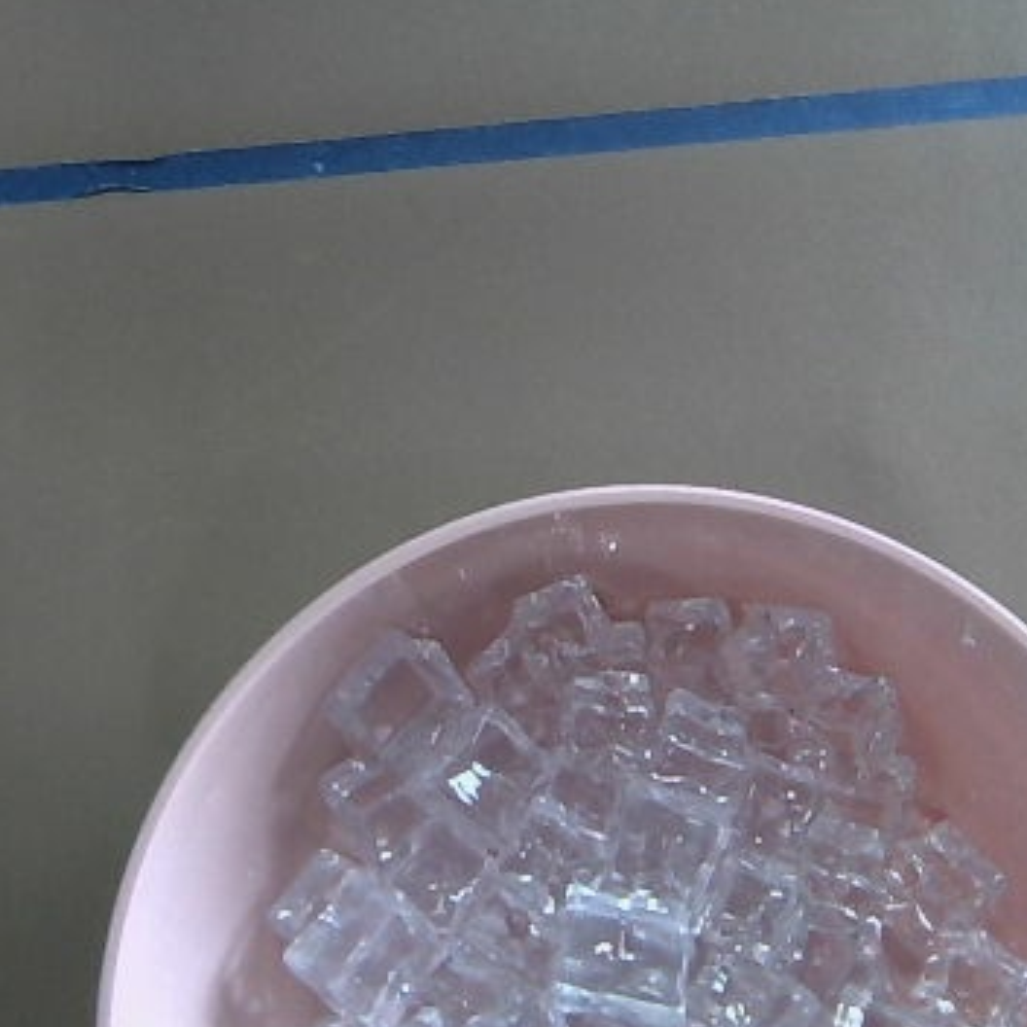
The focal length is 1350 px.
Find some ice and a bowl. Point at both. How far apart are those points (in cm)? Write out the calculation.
Ice: pixel (625, 949), depth ≈ 29.6 cm
Bowl: pixel (1022, 754), depth ≈ 27.2 cm
Difference in the image plane ≈ 9.1 cm
Depth difference = 29.6 − 27.2 = 2.4 cm
Straight-line distance = √(difference in the image plane² + depth difference²) = √(9.1² + 2.4²) = 9.4 cm
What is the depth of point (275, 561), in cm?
35.3
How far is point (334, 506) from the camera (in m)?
0.35
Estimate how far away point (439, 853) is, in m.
0.30
